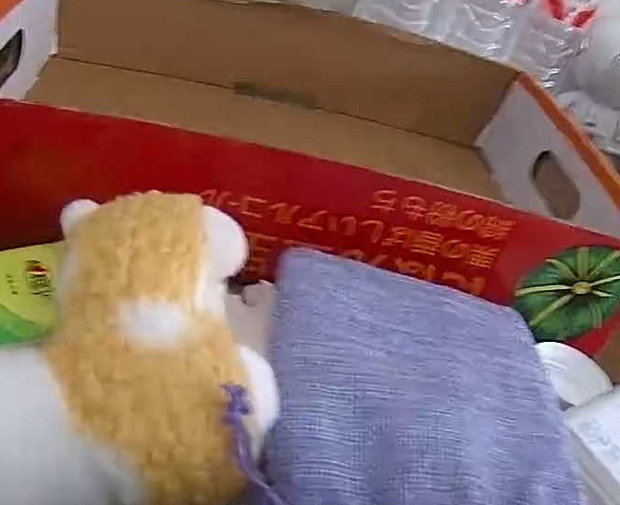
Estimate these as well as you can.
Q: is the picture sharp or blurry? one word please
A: blurry
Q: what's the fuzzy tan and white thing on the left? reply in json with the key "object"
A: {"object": "plush toy animal"}
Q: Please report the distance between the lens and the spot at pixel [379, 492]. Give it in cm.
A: 16.2
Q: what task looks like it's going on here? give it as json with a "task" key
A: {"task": "probably picking up items and putting them in the open box"}
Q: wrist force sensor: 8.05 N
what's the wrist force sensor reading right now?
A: 8.05 N
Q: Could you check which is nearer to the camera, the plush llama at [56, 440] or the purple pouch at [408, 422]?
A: plush llama
